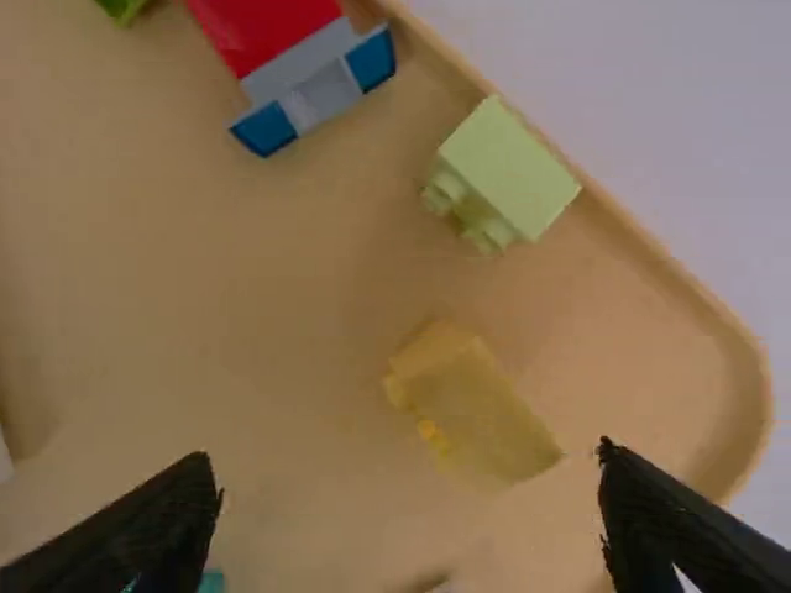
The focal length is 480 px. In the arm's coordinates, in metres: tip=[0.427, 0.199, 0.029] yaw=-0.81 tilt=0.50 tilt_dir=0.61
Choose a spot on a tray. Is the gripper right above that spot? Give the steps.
Tray: at (210, 297)
Where the gripper would land: (394, 422)
Gap right in the picture ≈ -0.053 m
Gap up in the picture ≈ 0.037 m
Picture right, in the arm's axes = (cos(yaw), sin(yaw)) = (cos(-0.81), sin(-0.81)) = (0.689, -0.724)
Picture up, in the arm's axes = (-sin(yaw), cos(yaw)) = (0.724, 0.689)
Move = gap right × picture right + gap up × picture up = -0.053 × (0.689, -0.724) + 0.037 × (0.724, 0.689) = (-0.010, 0.064) m
Goal = tip + move = (0.427, 0.199) + (-0.010, 0.064) = (0.417, 0.263) m
Length of the move = √((-0.010)² + 0.064²) = 0.065 m
Lined up (within 0.02 m)? 0.065 ≥ 0.02, so no
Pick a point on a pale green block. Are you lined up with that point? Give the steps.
Pale green block: at (503, 163)
Where the gripper would land: (394, 422)
Gap right in the picture ≈ 0.025 m
Gap up in the picture ≈ 0.068 m
Picture right, in the arm's axes = (cos(yaw), sin(yaw)) = (cos(-0.81), sin(-0.81)) = (0.689, -0.724)
Picture up, in the arm's axes = (-sin(yaw), cos(yaw)) = (0.724, 0.689)
Move = gap right × picture right + gap up × picture up = 0.025 × (0.689, -0.724) + 0.068 × (0.724, 0.689) = (0.066, 0.029) m
Goal = tip + move = (0.427, 0.199) + (0.066, 0.029) = (0.493, 0.228) m
Length of the move = √(0.066² + 0.029²) = 0.072 m
Lined up (within 0.02 m)? 0.072 ≥ 0.02, so no
